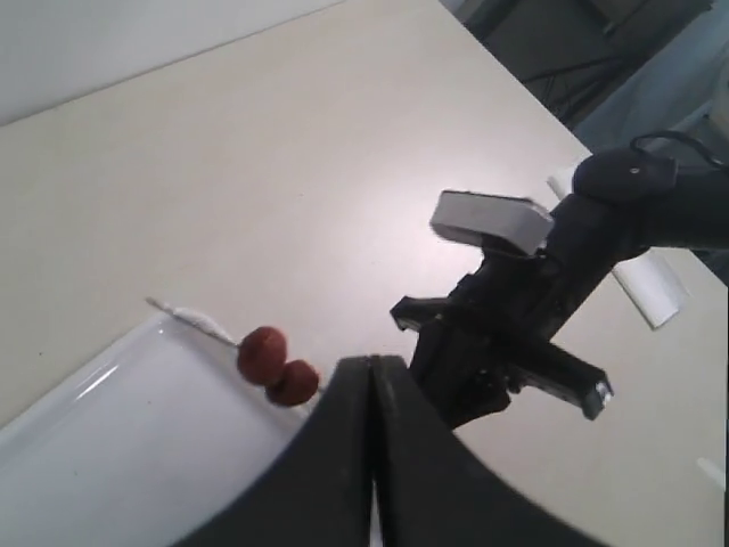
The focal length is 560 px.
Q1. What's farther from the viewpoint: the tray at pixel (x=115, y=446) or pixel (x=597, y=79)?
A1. Pixel (x=597, y=79), by depth.

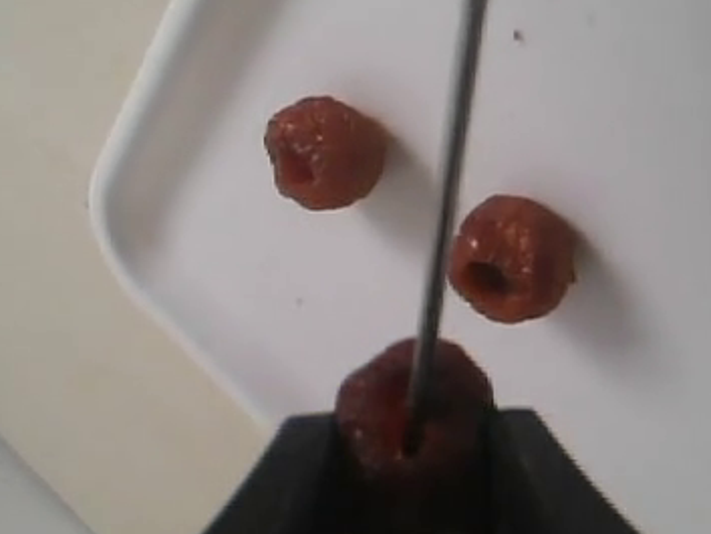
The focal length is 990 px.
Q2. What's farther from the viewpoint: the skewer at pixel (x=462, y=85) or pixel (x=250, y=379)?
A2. Pixel (x=250, y=379), by depth.

